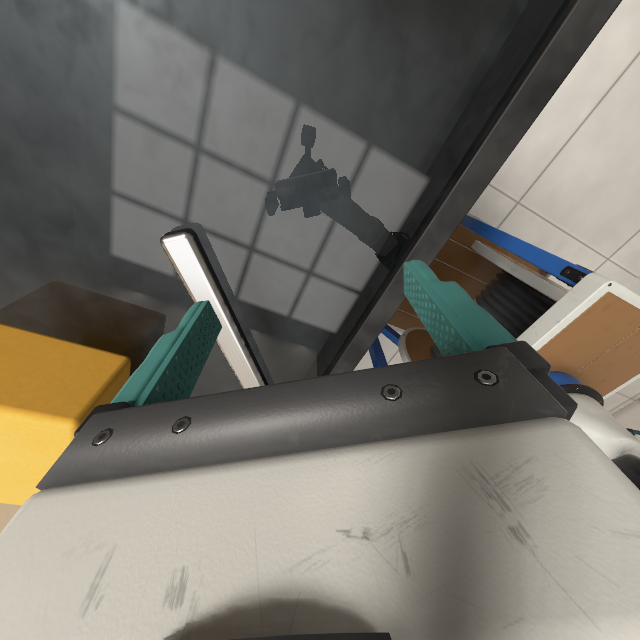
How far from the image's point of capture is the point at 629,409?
187.5 cm

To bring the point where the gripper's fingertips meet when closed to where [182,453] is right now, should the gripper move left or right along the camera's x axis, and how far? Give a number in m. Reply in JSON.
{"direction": "left", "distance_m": 0.022}

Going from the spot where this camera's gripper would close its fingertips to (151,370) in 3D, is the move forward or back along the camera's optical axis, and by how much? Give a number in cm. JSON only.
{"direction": "back", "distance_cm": 4.8}

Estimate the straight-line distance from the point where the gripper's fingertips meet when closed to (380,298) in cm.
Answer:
18.5

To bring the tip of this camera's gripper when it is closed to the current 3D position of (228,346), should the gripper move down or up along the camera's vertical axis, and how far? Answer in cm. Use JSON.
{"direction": "down", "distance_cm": 4.8}

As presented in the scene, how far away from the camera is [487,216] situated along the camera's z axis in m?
1.106

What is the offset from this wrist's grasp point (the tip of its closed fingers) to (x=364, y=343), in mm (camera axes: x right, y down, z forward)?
(68, 46, 204)

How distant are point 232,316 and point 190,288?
5.6cm

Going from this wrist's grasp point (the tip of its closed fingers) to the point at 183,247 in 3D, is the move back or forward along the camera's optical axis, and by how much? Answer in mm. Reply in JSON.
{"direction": "forward", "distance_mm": 109}

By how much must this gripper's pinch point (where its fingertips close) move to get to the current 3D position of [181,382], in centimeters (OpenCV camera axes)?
(-5.2, 4.1, -3.9)

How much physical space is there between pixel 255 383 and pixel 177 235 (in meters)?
0.216

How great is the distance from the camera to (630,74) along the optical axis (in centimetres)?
86.5

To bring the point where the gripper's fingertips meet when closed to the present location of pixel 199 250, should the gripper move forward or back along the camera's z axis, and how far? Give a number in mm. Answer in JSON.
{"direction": "forward", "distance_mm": 118}

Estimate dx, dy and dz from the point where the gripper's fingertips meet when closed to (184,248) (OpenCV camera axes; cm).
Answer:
(-12.8, -5.8, 11.0)

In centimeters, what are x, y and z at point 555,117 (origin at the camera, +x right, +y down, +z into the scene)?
(83.2, -71.5, 92.2)

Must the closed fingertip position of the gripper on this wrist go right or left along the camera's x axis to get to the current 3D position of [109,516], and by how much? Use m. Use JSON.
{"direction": "left", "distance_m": 0.031}

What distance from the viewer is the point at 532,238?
116.7 centimetres

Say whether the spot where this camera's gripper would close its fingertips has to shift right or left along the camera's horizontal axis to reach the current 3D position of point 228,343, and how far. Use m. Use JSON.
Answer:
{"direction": "left", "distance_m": 0.109}

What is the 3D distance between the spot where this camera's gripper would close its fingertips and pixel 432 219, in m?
0.190
